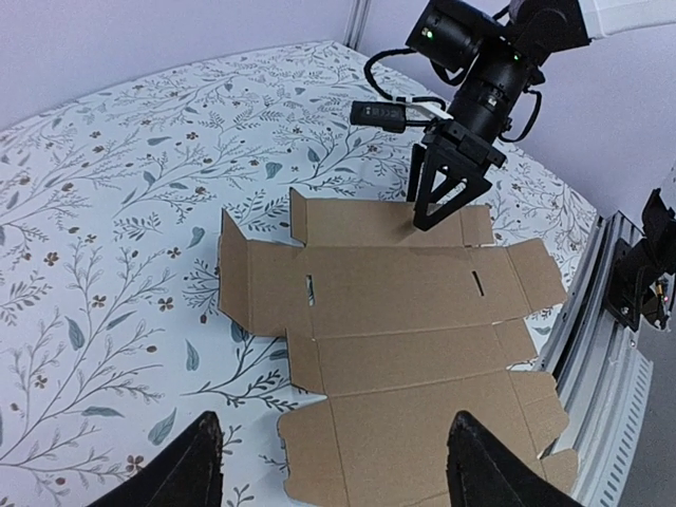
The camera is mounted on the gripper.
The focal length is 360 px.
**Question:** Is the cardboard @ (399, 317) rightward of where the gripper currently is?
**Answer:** Yes.

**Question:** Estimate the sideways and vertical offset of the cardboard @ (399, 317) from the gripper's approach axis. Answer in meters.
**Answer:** Right by 0.057 metres, down by 0.100 metres.

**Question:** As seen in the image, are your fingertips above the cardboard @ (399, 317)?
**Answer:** No.

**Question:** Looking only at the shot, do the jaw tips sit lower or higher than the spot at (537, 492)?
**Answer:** Higher.

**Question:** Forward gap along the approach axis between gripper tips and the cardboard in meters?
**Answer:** About 0.196 metres.

